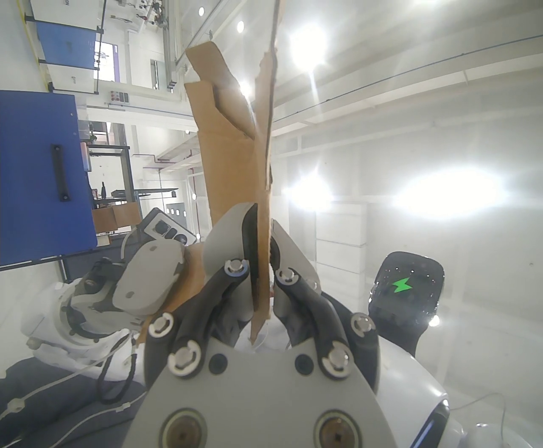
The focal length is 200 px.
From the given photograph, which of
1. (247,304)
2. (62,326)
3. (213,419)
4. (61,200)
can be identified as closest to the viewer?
(213,419)

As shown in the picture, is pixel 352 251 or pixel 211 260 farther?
pixel 352 251

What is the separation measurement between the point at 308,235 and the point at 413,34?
4.473m

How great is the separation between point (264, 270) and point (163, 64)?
25.765ft

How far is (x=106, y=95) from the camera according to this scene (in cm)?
457.0

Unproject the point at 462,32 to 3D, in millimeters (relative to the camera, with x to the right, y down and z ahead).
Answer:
(3159, -3038, 2719)

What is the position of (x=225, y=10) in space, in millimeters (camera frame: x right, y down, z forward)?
(-845, -4781, 4234)

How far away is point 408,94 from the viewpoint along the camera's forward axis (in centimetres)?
358.6

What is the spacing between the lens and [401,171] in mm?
3939

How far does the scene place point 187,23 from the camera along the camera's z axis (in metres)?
4.957

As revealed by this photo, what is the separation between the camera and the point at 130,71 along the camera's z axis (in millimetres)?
5117

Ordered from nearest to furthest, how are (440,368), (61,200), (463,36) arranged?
1. (61,200)
2. (463,36)
3. (440,368)

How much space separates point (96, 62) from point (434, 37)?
6427 mm

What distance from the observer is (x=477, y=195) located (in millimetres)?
3225

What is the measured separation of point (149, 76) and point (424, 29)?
6516mm

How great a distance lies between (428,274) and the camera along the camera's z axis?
1.684ft

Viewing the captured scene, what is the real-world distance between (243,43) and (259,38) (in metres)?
0.480

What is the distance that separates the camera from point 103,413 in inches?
19.91

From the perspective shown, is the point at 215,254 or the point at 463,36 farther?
the point at 463,36

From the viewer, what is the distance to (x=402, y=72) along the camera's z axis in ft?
11.314

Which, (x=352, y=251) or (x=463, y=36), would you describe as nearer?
(x=463, y=36)

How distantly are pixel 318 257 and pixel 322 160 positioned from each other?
8.252 ft

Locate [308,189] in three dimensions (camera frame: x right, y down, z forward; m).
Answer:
(1.190, -0.902, 5.355)
